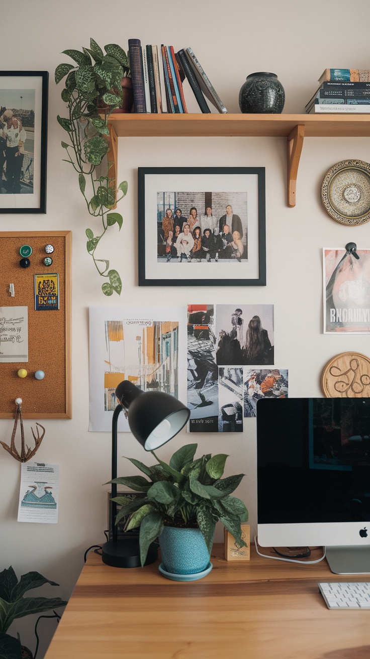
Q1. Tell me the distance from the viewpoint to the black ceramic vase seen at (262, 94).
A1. Depth: 2.09 metres.

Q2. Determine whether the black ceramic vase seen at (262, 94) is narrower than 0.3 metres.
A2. Yes.

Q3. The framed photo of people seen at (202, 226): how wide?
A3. Looks like 0.39 metres.

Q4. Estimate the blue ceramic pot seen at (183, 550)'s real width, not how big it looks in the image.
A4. 0.15 metres

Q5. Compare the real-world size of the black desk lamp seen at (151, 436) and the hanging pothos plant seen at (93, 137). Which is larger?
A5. Probably the hanging pothos plant.

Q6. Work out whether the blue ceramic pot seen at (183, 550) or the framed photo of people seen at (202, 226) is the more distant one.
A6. The framed photo of people is deeper.

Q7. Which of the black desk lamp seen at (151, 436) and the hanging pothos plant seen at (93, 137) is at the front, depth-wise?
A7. I'd say the black desk lamp.

